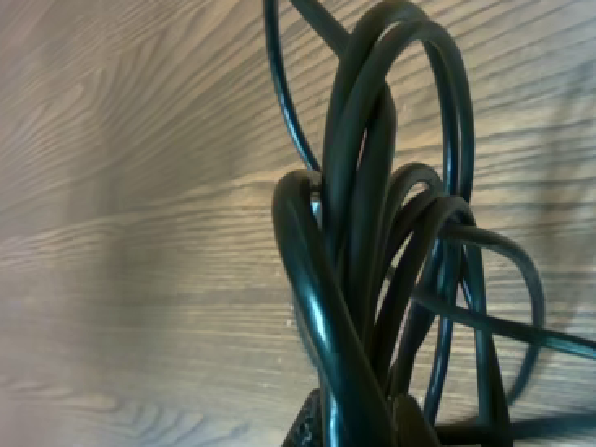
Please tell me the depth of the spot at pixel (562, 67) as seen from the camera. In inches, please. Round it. 8 inches
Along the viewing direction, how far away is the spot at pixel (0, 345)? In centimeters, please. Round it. 71 centimeters
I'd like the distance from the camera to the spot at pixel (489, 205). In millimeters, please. 228 millimeters
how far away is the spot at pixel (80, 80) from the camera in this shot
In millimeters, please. 507 millimeters
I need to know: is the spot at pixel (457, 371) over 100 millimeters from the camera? yes
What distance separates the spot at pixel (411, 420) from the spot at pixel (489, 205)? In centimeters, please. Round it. 17 centimeters
